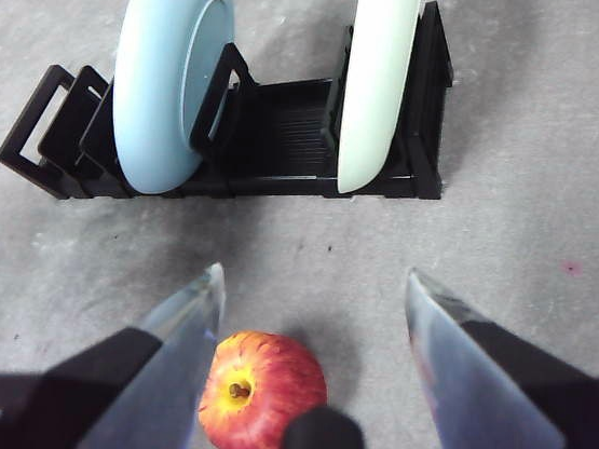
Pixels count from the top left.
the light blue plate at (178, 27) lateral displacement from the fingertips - Left 83 millimetres.
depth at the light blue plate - 300 millimetres.
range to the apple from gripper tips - 153 millimetres.
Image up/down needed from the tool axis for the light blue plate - Up.
